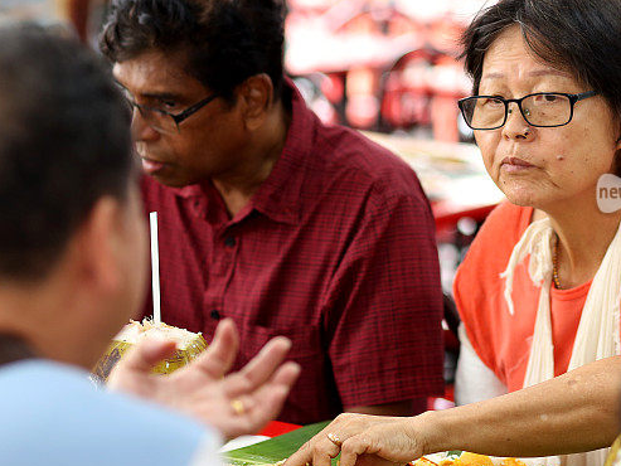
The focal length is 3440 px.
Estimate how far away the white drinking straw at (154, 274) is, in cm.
316.5
